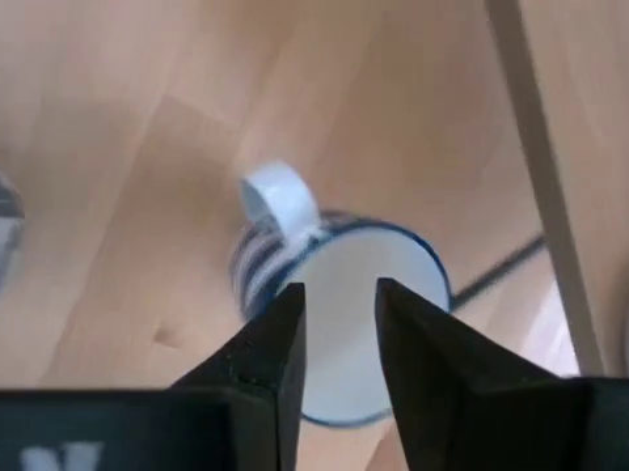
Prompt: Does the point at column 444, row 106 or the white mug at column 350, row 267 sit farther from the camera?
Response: Farther: the point at column 444, row 106

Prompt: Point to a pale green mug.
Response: This image doesn't seem to have a pale green mug in it.

